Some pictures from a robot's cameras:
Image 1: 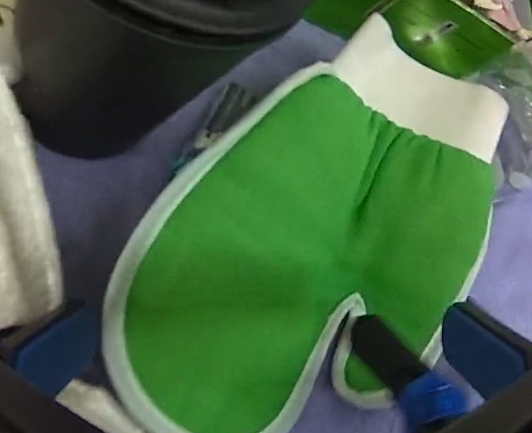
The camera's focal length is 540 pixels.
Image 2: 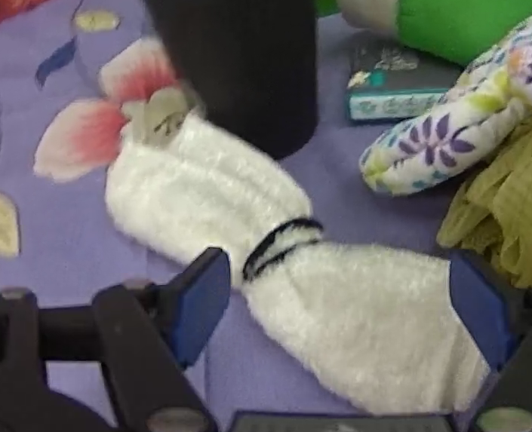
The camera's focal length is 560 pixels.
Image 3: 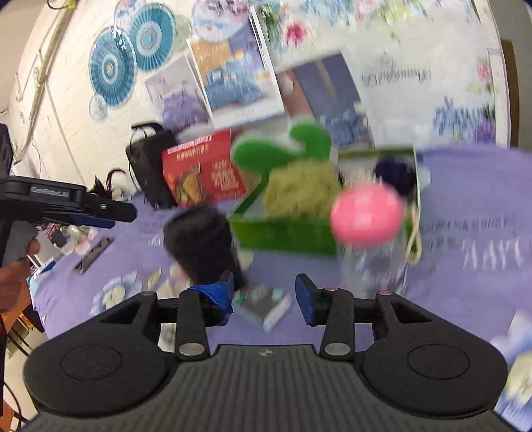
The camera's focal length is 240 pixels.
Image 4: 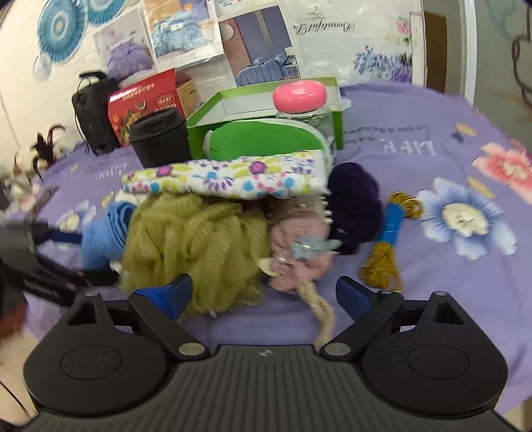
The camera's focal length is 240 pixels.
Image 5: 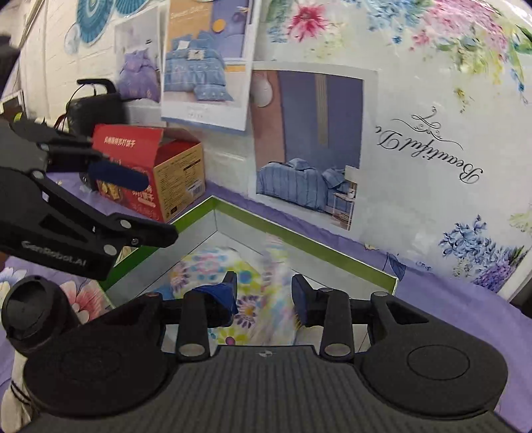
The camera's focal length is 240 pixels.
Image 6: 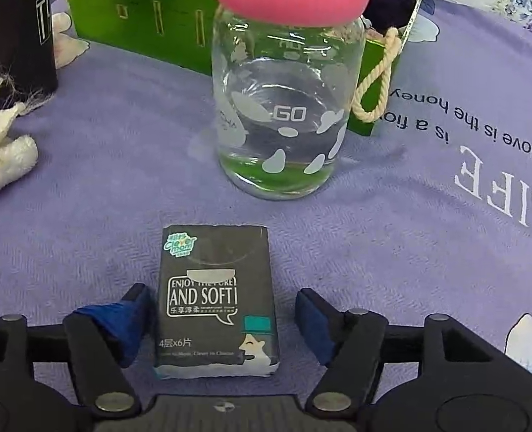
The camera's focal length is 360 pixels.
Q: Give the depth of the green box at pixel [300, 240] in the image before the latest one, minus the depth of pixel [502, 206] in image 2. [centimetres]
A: 13.8
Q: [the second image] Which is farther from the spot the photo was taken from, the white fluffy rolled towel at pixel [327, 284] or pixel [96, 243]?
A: pixel [96, 243]
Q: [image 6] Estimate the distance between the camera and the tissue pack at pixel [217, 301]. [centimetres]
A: 13.4
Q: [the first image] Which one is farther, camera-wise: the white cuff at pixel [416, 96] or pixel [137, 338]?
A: white cuff at pixel [416, 96]
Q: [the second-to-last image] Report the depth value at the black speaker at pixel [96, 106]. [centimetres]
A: 41.1
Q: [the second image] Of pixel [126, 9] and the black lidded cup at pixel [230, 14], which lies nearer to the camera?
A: black lidded cup at pixel [230, 14]
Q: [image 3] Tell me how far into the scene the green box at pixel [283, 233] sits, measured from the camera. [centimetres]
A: 34.0
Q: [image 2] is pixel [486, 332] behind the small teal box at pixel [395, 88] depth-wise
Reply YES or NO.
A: NO
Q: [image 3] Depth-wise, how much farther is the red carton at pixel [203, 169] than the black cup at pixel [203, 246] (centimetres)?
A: 30.5
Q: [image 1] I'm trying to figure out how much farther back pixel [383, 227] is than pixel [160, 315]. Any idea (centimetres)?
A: 4.3
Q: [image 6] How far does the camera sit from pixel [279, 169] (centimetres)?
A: 17.9
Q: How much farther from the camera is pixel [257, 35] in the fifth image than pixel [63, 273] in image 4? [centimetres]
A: 12.8
